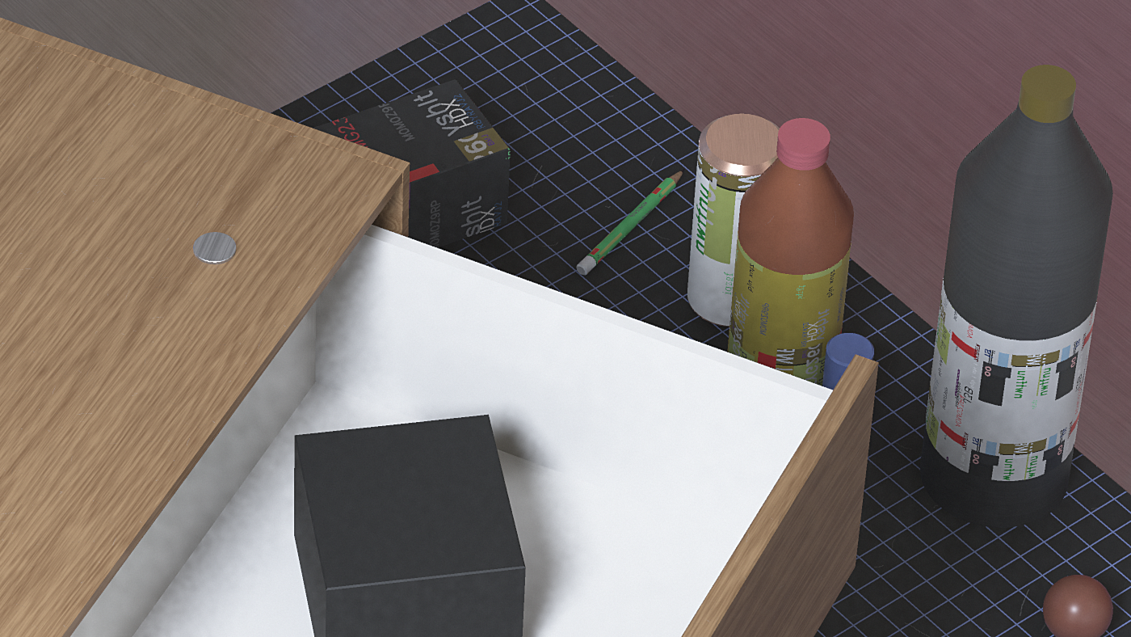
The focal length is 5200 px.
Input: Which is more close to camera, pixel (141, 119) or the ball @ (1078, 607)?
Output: pixel (141, 119)
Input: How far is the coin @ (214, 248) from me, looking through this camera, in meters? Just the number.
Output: 2.49
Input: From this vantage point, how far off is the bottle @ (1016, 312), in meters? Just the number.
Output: 2.91
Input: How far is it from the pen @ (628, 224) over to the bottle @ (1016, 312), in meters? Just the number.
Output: 0.36
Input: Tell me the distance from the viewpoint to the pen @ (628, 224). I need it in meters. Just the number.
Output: 3.20
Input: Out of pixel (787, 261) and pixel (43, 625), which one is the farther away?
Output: pixel (787, 261)
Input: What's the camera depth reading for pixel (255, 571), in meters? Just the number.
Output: 2.55
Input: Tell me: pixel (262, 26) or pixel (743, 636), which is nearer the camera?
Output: pixel (743, 636)
